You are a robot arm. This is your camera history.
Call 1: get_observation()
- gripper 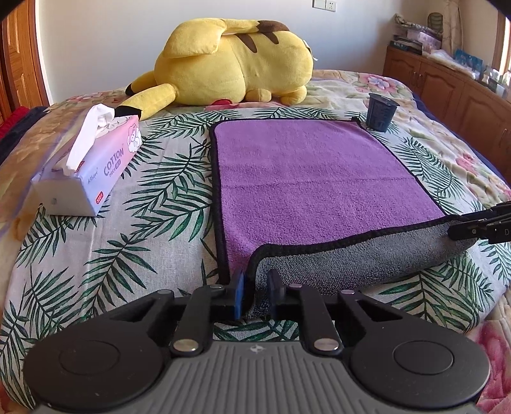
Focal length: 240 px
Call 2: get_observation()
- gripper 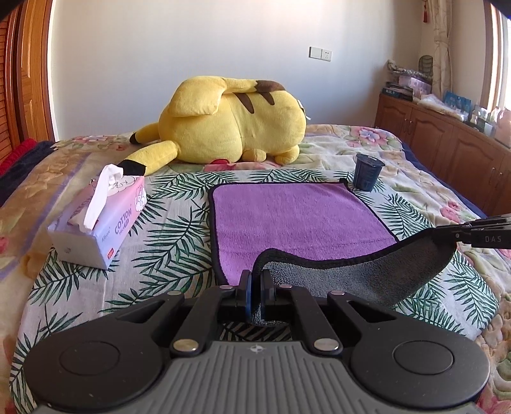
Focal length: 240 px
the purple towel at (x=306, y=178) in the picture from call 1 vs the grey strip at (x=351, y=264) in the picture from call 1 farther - the purple towel
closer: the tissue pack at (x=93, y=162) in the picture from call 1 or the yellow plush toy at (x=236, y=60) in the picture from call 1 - the tissue pack
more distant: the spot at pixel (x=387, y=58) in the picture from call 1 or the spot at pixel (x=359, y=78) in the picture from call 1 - the spot at pixel (x=387, y=58) in the picture from call 1
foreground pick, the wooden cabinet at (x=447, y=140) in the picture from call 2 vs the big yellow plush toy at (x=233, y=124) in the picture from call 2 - the big yellow plush toy
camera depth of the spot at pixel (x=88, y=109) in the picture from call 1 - 47 cm
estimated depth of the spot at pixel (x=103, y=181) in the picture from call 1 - 22 cm
